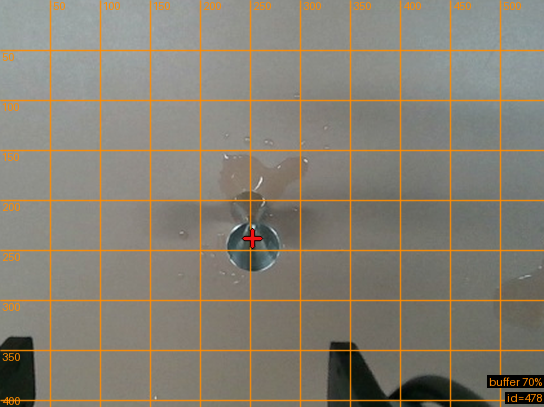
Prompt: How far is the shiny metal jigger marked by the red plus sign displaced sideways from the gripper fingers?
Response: 4.5 cm to the right

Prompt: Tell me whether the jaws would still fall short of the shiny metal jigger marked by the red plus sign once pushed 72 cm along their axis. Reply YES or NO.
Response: NO

